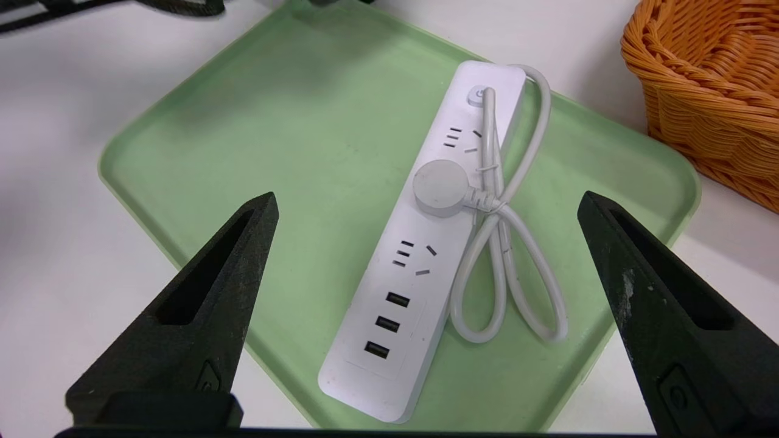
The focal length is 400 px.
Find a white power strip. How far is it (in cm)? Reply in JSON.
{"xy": [382, 350], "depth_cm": 20.2}
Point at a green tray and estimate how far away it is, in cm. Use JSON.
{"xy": [299, 119], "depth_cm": 32.4}
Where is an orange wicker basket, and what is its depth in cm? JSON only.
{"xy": [698, 43], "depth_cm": 26.8}
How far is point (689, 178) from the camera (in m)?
0.242
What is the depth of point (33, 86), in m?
0.400
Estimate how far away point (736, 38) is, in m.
0.284
